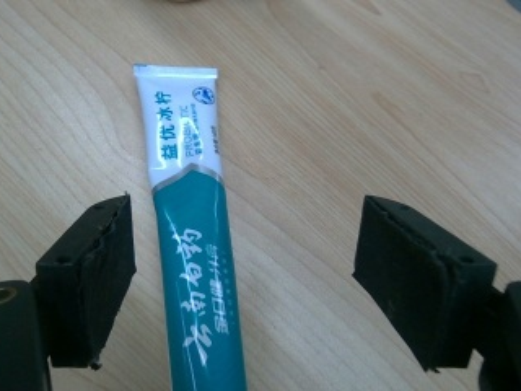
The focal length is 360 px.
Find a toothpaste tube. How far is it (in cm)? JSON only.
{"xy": [176, 88], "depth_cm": 18.4}
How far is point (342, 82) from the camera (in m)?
0.212
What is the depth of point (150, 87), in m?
0.183
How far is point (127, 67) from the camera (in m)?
0.203
